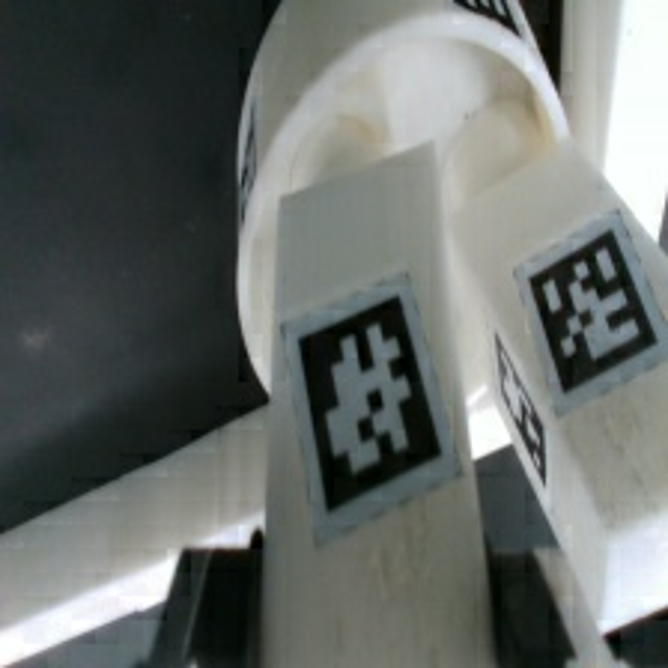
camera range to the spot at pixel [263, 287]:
14.3 centimeters
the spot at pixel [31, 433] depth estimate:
20.6 centimeters
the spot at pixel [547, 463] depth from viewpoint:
11.8 centimeters
